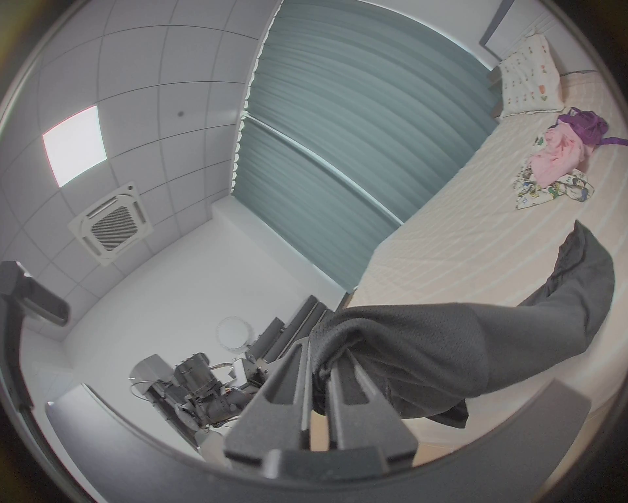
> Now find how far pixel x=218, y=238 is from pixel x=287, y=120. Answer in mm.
Approx. 2253 millimeters
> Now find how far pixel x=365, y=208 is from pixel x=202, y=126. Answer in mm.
Approx. 2302 millimeters
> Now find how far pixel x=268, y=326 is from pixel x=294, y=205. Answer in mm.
Approx. 1747 millimeters
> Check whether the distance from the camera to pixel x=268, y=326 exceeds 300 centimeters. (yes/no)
No
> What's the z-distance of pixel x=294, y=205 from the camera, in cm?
Approx. 242.8 centimeters
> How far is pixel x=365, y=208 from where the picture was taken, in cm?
Approx. 190.4 centimeters
